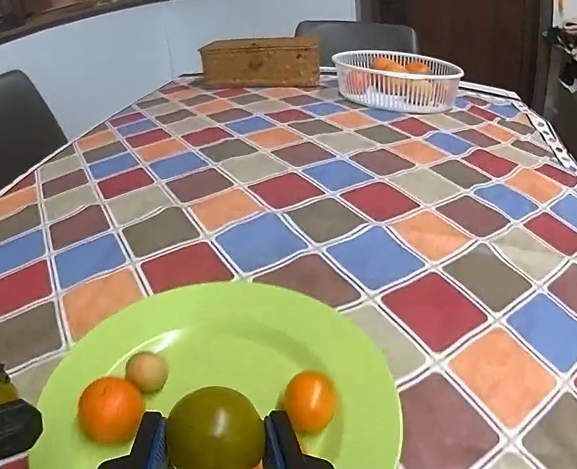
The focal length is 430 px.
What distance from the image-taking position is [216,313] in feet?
0.982

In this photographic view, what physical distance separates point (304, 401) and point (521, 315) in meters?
0.210

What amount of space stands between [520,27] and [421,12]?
55.2 centimetres

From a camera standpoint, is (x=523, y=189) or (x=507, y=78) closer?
(x=523, y=189)

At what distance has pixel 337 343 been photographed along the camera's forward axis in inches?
10.70

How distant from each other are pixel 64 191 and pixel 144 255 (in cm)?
23.4

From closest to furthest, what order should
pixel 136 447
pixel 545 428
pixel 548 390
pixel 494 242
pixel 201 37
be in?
1. pixel 136 447
2. pixel 545 428
3. pixel 548 390
4. pixel 494 242
5. pixel 201 37

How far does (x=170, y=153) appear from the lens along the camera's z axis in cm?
60.5

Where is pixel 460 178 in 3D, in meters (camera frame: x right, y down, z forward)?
(0.222, -0.078, 0.521)

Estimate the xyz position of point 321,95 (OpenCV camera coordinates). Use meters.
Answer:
(0.073, -0.281, 0.837)

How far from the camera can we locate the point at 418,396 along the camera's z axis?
0.833ft

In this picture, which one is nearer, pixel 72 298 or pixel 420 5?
pixel 72 298

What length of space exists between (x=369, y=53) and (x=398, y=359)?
795mm

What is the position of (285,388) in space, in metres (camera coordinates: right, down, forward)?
(0.000, 0.087, 0.234)

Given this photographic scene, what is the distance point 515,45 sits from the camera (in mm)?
1943

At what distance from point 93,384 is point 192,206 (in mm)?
272

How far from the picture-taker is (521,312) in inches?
12.54

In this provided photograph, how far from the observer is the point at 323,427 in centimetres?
22.2

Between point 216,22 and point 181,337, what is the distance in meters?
1.898

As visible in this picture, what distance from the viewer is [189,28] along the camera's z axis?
186.6cm

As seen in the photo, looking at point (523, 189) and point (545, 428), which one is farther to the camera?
point (523, 189)

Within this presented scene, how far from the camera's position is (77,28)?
128.5cm

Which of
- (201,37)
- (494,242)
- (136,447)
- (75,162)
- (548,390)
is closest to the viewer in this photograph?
(136,447)
